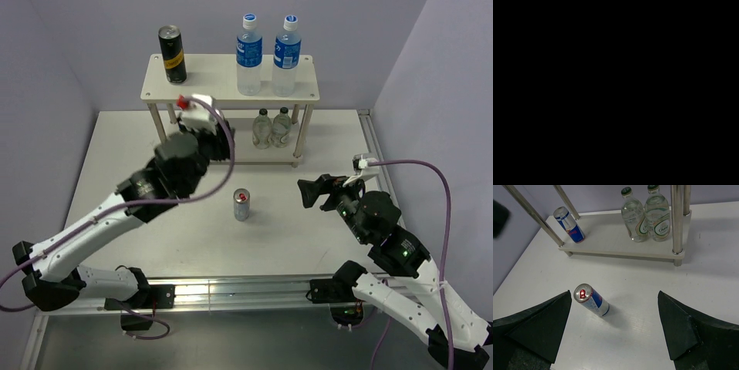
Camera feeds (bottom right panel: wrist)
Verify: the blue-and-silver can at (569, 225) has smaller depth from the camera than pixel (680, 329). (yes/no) no
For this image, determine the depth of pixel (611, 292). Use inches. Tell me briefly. About 20.1 in from the camera.
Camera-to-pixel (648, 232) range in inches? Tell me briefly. Approximately 18.4 in.
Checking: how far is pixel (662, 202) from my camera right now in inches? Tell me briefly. Around 14.7 in.
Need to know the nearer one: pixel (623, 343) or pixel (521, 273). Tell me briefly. Pixel (623, 343) is nearer the lens.
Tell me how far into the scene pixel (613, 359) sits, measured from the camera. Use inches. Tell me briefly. Pixel (613, 359) sits about 15.9 in away.
